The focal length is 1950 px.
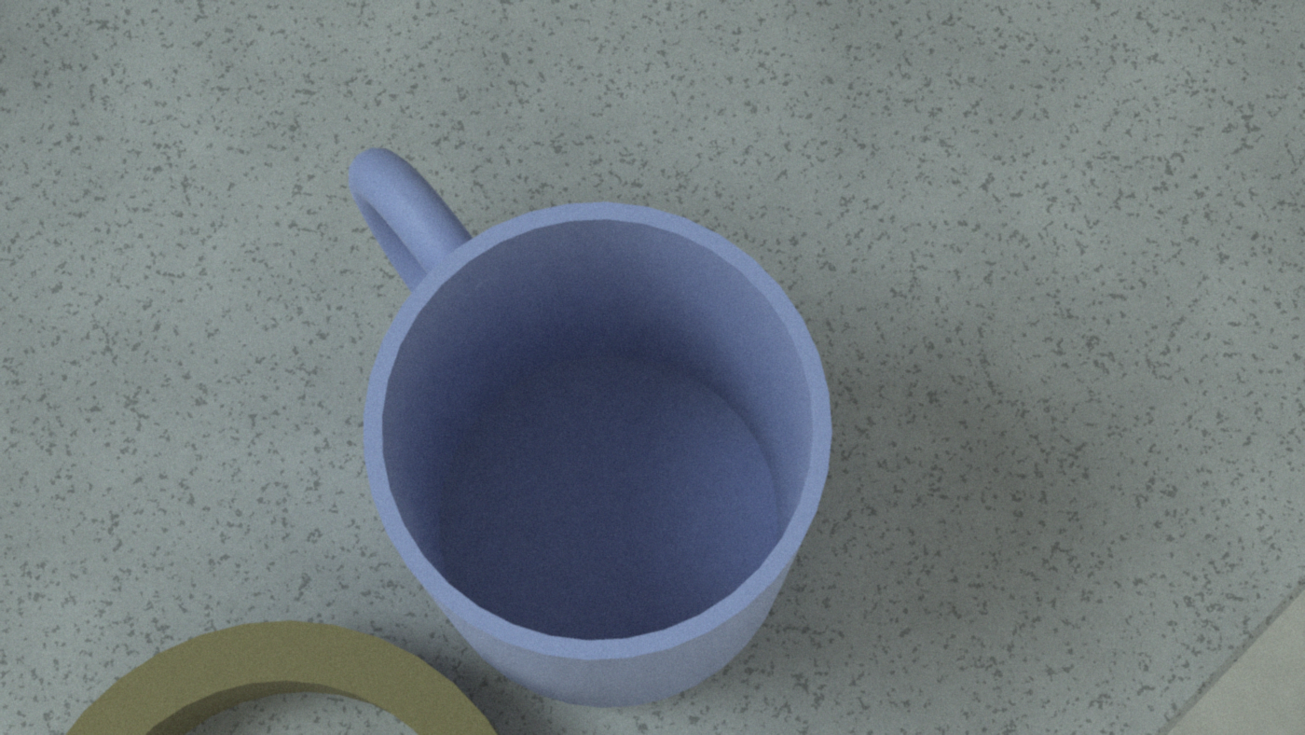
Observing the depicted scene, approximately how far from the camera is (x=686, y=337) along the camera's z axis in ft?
1.237

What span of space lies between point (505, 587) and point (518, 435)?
0.103 ft

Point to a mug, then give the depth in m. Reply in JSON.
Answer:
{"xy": [589, 436], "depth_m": 0.401}

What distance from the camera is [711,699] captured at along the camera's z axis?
392 millimetres

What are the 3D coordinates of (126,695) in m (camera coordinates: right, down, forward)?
(-0.099, 0.062, 0.368)

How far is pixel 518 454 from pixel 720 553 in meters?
0.046

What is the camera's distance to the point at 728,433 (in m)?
0.402

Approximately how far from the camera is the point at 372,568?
0.398 m

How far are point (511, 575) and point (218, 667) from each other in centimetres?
6.1

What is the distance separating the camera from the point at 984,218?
41.8 centimetres

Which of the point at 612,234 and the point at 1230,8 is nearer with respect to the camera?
the point at 612,234

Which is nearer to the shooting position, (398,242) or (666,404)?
(398,242)

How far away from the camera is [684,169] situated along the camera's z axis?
1.379 ft

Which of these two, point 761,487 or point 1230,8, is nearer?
point 761,487

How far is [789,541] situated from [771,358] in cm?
4.4

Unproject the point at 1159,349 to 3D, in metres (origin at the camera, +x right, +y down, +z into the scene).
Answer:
(0.107, -0.004, 0.410)

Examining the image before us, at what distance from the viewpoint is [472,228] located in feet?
1.367

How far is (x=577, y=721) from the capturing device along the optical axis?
39.1 centimetres
